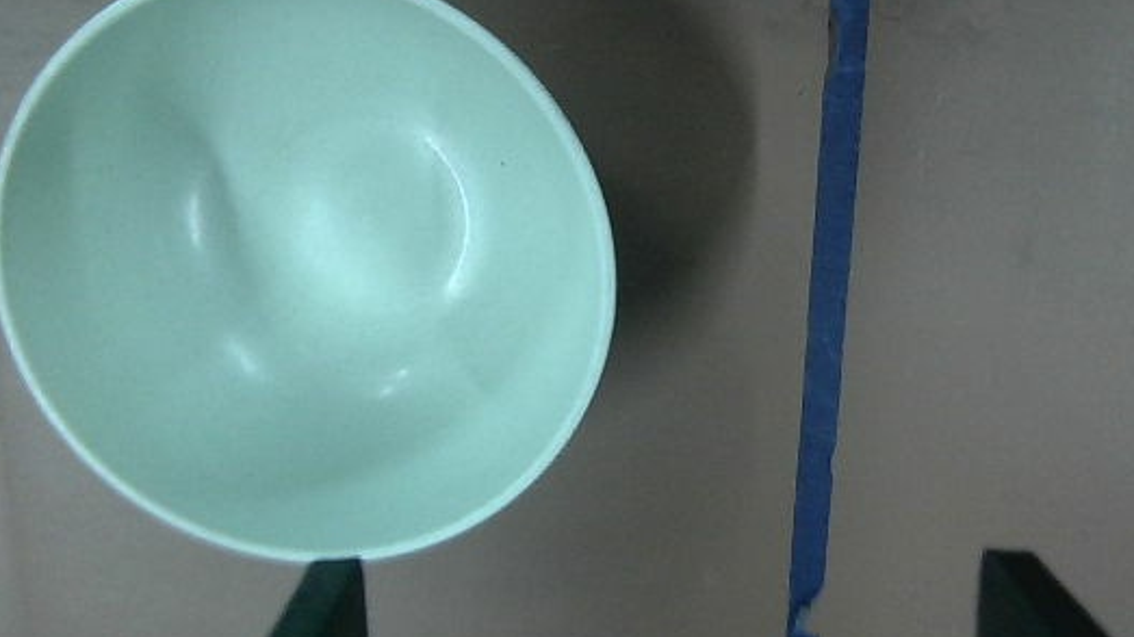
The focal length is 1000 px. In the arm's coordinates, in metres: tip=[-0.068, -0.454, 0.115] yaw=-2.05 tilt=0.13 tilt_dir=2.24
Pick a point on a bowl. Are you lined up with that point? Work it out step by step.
Bowl: at (306, 271)
Where the gripper would land: (660, 345)
Gap right in the picture ≈ -0.093 m
Gap up in the picture ≈ 0.024 m
Picture right, in the arm's axes = (cos(yaw), sin(yaw)) = (cos(-2.05), sin(-2.05)) = (-0.461, -0.887)
Picture up, in the arm's axes = (-sin(yaw), cos(yaw)) = (0.887, -0.461)
Move = gap right × picture right + gap up × picture up = -0.093 × (-0.461, -0.887) + 0.024 × (0.887, -0.461) = (0.064, 0.071) m
New position = tip + move = (-0.068, -0.454) + (0.064, 0.071) = (-0.004, -0.383) m
Length of the move = √(0.064² + 0.071²) = 0.096 m
Lined up (within 0.02 m)? 0.096 ≥ 0.02, so no
